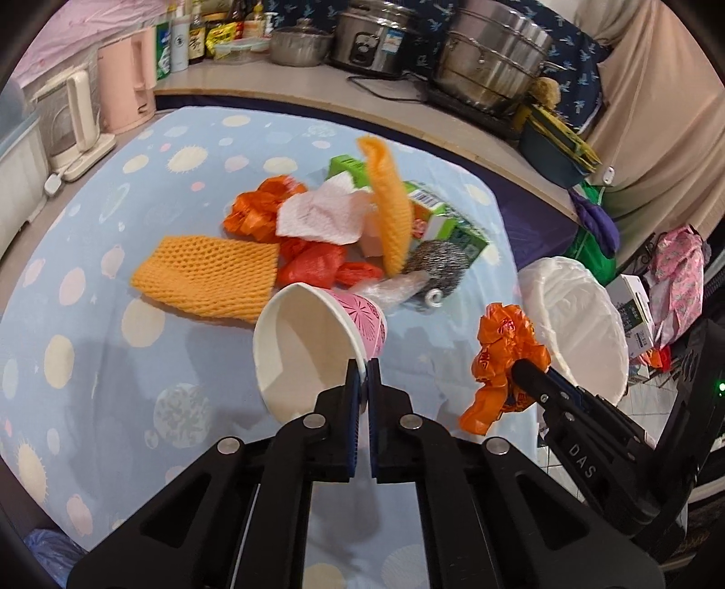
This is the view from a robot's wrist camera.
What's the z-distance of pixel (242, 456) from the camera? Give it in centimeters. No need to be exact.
Approx. 6 cm.
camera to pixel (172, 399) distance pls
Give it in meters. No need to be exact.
Approx. 0.17 m.
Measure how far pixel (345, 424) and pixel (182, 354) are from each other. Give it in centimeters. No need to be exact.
Approx. 18 cm.
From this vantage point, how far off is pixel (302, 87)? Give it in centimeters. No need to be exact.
Approx. 47 cm.
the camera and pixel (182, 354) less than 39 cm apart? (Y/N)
Y.
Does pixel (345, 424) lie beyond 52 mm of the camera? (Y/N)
Y.
